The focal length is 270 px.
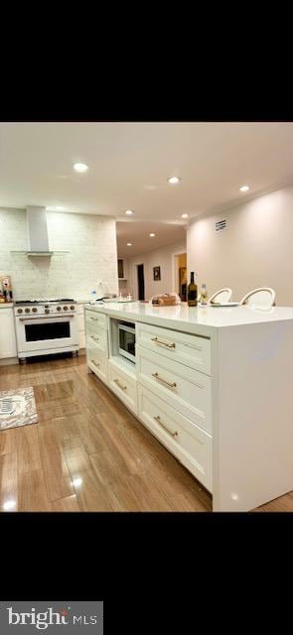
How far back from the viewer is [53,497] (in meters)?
1.29

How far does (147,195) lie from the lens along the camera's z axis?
3.97 m

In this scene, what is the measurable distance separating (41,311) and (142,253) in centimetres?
638

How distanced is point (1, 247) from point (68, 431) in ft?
11.5

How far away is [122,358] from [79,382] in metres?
0.98

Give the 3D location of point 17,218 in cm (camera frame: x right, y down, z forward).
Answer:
(-211, -161, 439)

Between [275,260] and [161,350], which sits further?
[275,260]

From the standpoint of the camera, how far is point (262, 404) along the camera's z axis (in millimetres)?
1097

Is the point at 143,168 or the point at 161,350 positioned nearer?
the point at 161,350

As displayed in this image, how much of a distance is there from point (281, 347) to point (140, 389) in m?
0.93

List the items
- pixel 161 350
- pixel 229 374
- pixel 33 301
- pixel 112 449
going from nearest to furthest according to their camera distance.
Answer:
pixel 229 374 → pixel 161 350 → pixel 112 449 → pixel 33 301

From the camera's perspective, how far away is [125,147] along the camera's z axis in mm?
2572

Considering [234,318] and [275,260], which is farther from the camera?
[275,260]

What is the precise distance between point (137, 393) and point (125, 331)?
57 centimetres

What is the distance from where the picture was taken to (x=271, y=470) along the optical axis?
1174mm

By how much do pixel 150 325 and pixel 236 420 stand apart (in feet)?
2.24

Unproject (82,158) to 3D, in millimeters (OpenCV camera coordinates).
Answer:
(-655, -1643, 2775)

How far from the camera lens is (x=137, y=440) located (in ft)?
5.80

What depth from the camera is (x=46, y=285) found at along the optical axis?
4.61 m

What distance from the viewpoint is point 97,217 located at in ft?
16.0

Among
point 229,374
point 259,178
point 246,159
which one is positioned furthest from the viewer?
point 259,178

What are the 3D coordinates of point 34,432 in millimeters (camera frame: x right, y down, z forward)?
(-816, 834, 1959)

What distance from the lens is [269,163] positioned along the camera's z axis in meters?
3.10
